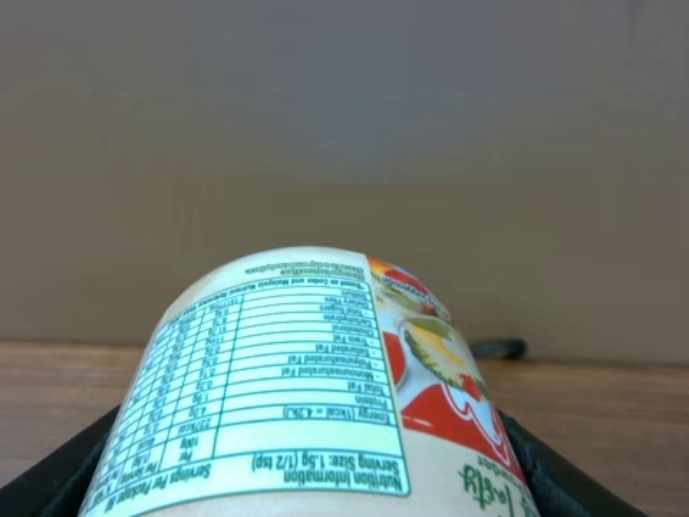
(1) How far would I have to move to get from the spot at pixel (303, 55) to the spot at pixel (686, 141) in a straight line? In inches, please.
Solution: 6.6 in
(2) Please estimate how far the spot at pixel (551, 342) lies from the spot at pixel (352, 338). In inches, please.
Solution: 10.3 in
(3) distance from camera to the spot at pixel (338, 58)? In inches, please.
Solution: 7.2 in
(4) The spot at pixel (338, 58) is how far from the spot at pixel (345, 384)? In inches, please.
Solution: 6.1 in
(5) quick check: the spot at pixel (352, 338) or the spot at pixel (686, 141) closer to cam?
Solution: The spot at pixel (352, 338)
